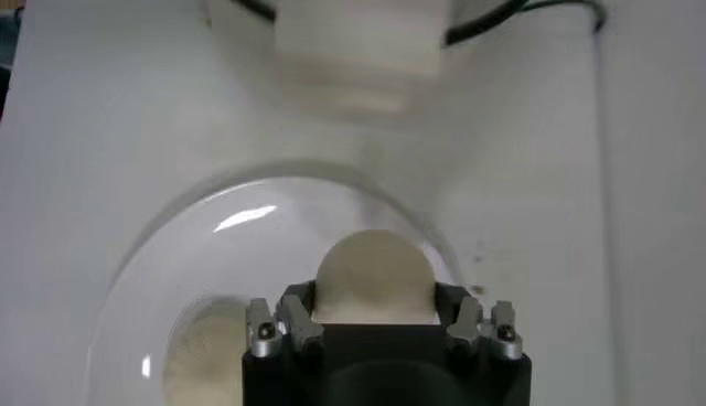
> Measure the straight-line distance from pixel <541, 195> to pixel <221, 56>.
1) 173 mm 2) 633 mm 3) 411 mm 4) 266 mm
3
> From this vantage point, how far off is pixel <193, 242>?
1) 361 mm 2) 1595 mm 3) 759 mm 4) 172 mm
1
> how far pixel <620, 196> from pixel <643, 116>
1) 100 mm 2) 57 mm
1
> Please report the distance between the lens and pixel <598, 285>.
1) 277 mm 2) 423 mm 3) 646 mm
2
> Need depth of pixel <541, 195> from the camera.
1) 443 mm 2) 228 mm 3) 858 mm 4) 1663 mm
1
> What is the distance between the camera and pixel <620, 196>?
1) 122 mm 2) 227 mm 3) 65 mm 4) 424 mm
4
